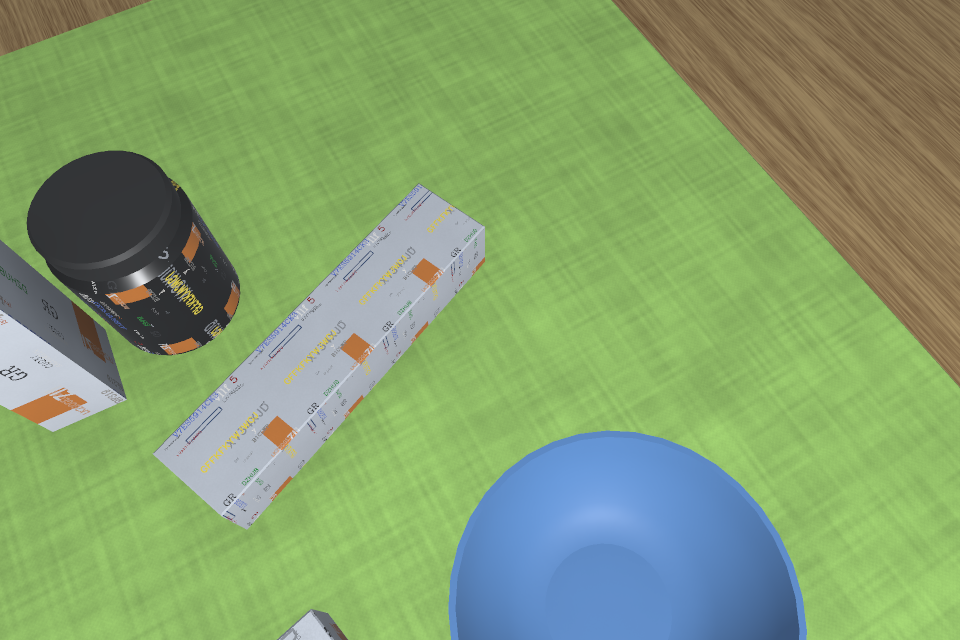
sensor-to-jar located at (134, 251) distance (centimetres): 31
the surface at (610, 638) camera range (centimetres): 33
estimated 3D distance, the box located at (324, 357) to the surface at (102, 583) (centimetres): 15
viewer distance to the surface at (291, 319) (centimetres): 37
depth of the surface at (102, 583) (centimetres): 35
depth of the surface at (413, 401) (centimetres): 39
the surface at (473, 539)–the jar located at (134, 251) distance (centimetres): 20
